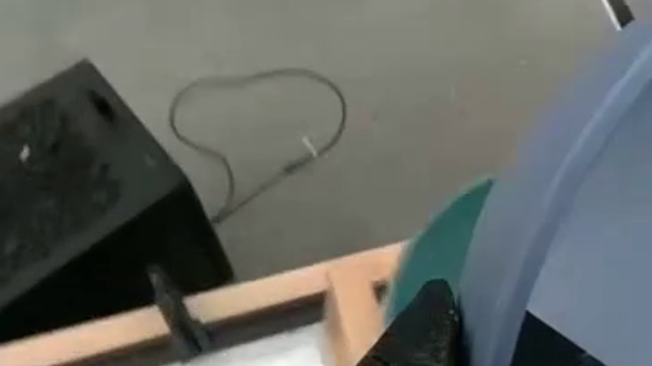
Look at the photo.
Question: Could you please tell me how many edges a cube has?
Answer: Twelve edges

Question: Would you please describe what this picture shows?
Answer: It shows a slightly blurry view of a grey floor with a black box-shaped object and a looping dark cable, with a wooden frame and rounded blue and green objects in the foreground.

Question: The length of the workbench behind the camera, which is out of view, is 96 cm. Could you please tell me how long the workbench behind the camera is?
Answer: The workbench behind the camera is 96 cm long.

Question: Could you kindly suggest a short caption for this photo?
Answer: Looped cable on a grey floor

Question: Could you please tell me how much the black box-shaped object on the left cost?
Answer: I'm sorry, but the photo doesn't show what it cost.

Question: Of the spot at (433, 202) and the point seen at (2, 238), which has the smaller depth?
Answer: The point seen at (2, 238).

